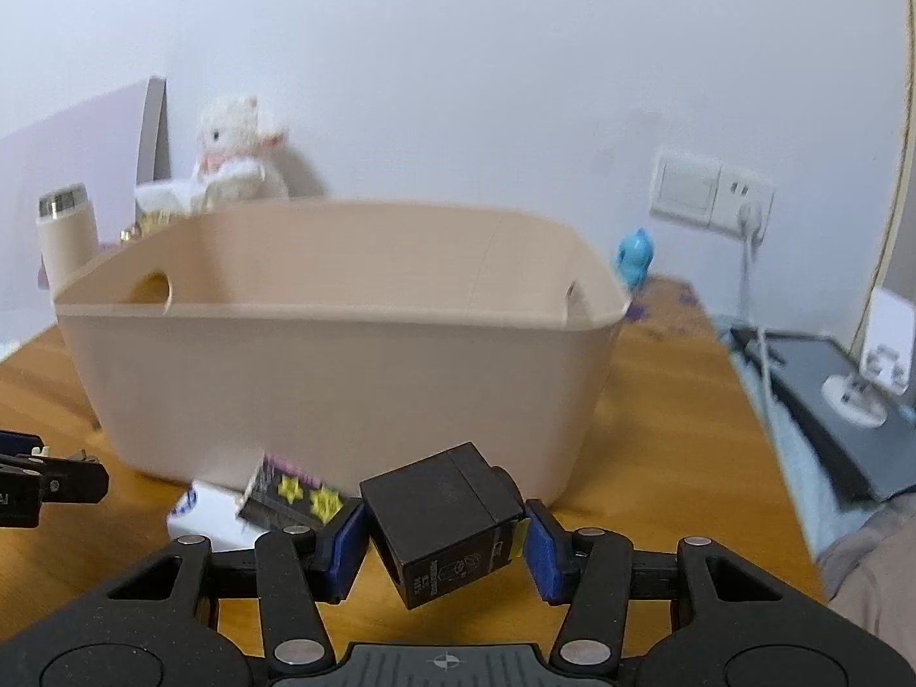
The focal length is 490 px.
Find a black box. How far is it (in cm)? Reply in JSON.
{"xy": [450, 522], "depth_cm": 11.9}
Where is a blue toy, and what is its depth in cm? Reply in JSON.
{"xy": [634, 255], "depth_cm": 53.5}
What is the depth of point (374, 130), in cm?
59.9
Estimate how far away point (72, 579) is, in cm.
18.4
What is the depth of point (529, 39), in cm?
48.4
